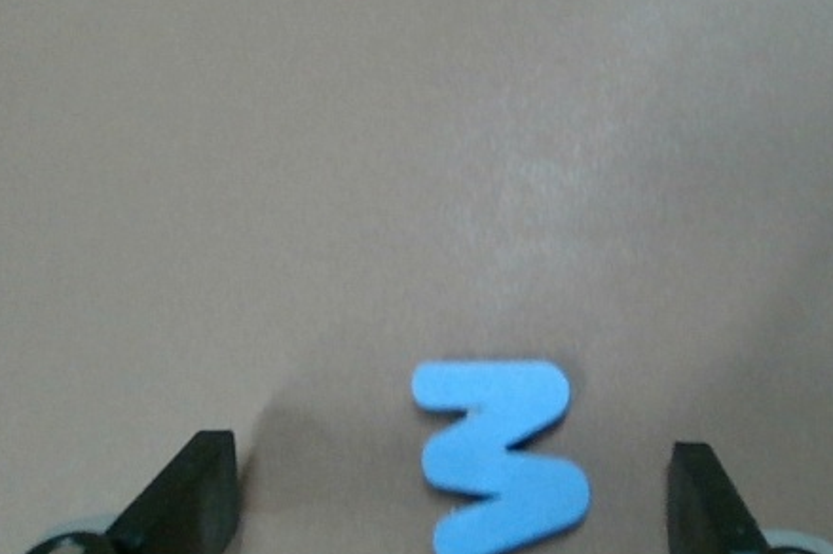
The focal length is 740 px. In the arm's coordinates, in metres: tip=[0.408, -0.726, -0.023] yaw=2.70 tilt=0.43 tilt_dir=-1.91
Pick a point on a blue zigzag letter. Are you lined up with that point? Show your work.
Blue zigzag letter: at (537, 496)
Going straight down, the gripper lands at: (453, 474)
Offset right in the image ~ 0.019 m
Offset up in the image ~ -0.004 m
Image right, in the arm's axes = (cos(yaw), sin(yaw)) = (cos(2.70), sin(2.70)) = (-0.904, 0.427)
Image up, in the arm's axes = (-sin(yaw), cos(yaw)) = (-0.427, -0.904)
Move = offset right * image right + offset up * image up = 0.019 * (-0.904, 0.427) + (-0.004) * (-0.427, -0.904) = (-0.015, 0.012) m
Goal = tip + move = (0.408, -0.726) + (-0.015, 0.012) = (0.393, -0.714) m
Distance to move = sqrt((-0.015)**2 + 0.012**2) = 0.019 m
Lined up (within 0.02 m)? 0.019 < 0.02, so yes
